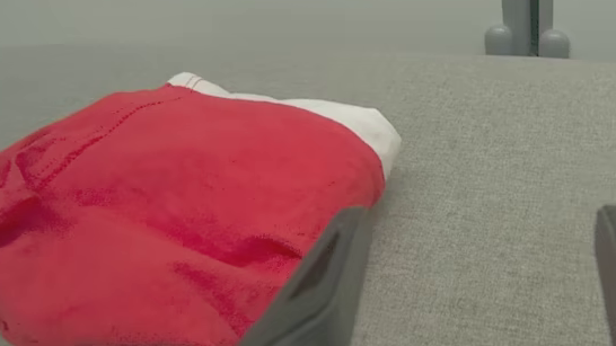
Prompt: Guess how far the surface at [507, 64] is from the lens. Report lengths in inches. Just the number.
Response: 15.5

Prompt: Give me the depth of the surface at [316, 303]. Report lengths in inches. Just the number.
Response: 3.4

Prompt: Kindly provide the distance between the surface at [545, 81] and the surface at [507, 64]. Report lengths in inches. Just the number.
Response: 1.7

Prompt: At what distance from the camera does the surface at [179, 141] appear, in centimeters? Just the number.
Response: 27.1

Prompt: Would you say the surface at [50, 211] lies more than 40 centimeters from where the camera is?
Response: no

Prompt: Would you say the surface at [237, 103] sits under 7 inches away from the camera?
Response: no

